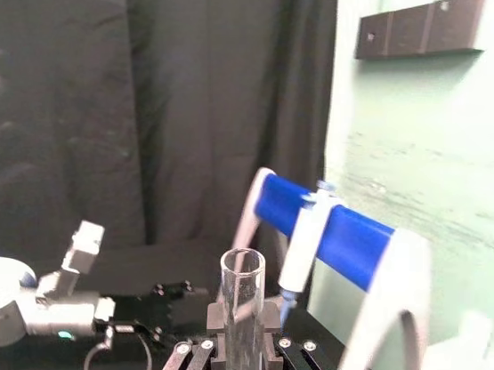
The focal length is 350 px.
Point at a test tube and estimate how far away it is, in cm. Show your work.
Location: (243, 266)
Opposite edges: (223, 317), (262, 317)
Size in the image = 262 - 223 = 39 px
Physical size ≈ 1.5 cm
Depth = focal length · physical size / size in the image = 350 · 1.5 / 39 = 13.5 cm
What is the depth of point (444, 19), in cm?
60.0
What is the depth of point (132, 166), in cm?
82.7
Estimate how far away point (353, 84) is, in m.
0.852
